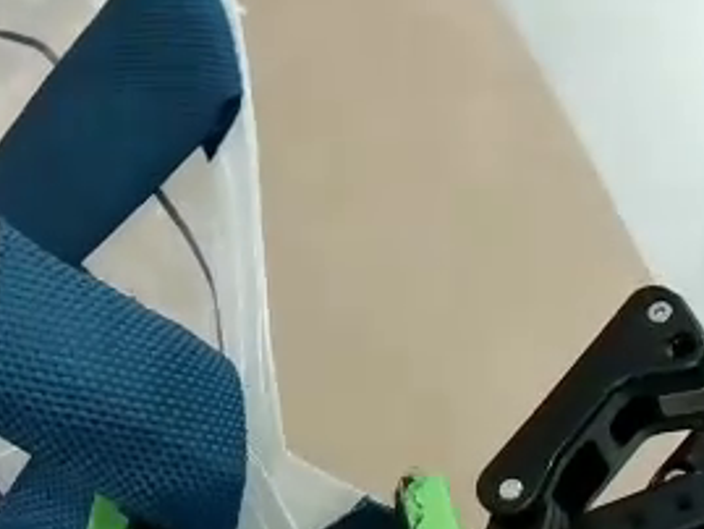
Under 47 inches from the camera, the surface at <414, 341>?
yes

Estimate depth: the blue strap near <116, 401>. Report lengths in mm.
about 114 millimetres

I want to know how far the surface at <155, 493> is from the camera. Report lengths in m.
about 0.121 metres

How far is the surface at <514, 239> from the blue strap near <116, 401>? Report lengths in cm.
about 60.3 centimetres

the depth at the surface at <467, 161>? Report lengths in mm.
about 690 millimetres

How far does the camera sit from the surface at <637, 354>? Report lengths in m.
about 0.183 metres

